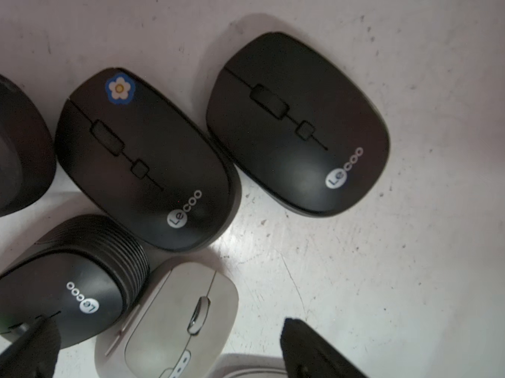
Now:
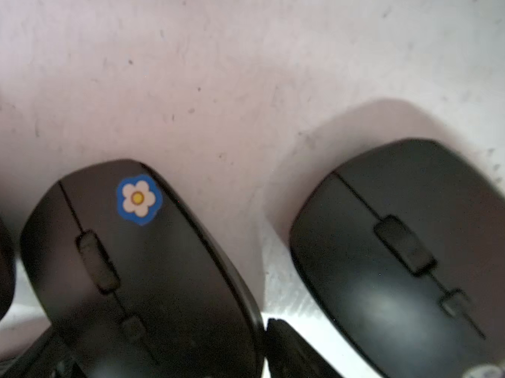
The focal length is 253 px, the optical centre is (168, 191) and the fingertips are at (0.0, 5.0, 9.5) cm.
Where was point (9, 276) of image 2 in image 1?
[53, 159]
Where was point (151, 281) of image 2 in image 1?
[143, 138]
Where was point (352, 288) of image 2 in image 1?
[246, 139]
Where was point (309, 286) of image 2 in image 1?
[224, 147]
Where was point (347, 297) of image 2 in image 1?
[245, 147]
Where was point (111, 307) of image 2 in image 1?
[122, 162]
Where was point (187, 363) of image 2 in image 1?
[182, 184]
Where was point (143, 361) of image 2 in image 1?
[152, 190]
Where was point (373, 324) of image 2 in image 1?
[264, 162]
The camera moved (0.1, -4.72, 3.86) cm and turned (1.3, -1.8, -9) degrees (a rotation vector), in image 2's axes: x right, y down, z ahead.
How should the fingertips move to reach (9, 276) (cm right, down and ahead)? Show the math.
Match in image 1: (53, 159)
Lens distortion: small
With the camera's turn undone = (53, 159) rotated by (-1.3, 1.8, 9) degrees = (69, 149)
Disparity in y = 149 - 276 = -127 px
Pixels from centre = 149 - 191 = -42 px
Depth = (focal length * move down - pixels from centre * move ahead) / disparity = (253 * (-4.72) - (-42) * 3.86) / (-127) = (-1194.16 - (-162.12)) / (-127) = -1032.04 / (-127) = 8.1 cm
Right of the camera = (x - centre x) * depth / focal length = (9 - 168) * 8.1 / 253 = -5.1 cm
Down from the camera = (y - centre y) * depth / focal length = (276 - 191) * 8.1 / 253 = 2.7 cm
Offset = (right, down, depth) - fingertips = (-5.1, 2.7, 8.1) - (0.0, 5.0, 9.5) = (-5.1, -2.3, -1.4) cm
Between the fingers? no
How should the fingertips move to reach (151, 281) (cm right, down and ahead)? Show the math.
Match in image 1: (143, 138)
Lens distortion: small
With the camera's turn undone = (143, 138) rotated by (-1.3, 1.8, 9) degrees = (159, 141)
Disparity in y = 141 - 281 = -140 px
Pixels from centre = 141 - 191 = -50 px
Depth = (focal length * move down - pixels from centre * move ahead) / disparity = (253 * (-4.72) - (-50) * 3.86) / (-140) = (-1194.16 - (-193)) / (-140) = -1001.16 / (-140) = 7.2 cm
Right of the camera = (x - centre x) * depth / focal length = (151 - 168) * 7.2 / 253 = -0.5 cm
Down from the camera = (y - centre y) * depth / focal length = (281 - 191) * 7.2 / 253 = 2.6 cm
Offset = (right, down, depth) - fingertips = (-0.5, 2.6, 7.2) - (0.0, 5.0, 9.5) = (-0.5, -2.4, -2.3) cm
Between the fingers? no
